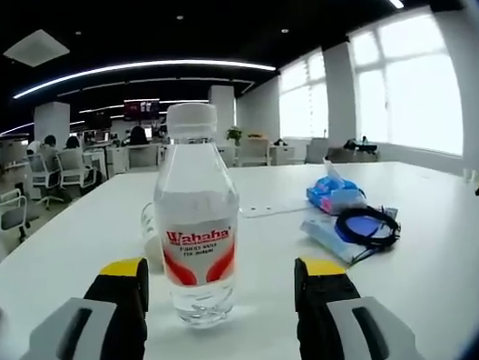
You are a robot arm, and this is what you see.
Operator: What's the camera depth reading for the bottle? Answer in a sentence.
Robot: The image puts the bottle at a depth of 0.104 metres.
Operator: Does the bottle surpass 0.096 metres in width? Return a boolean.
Robot: false
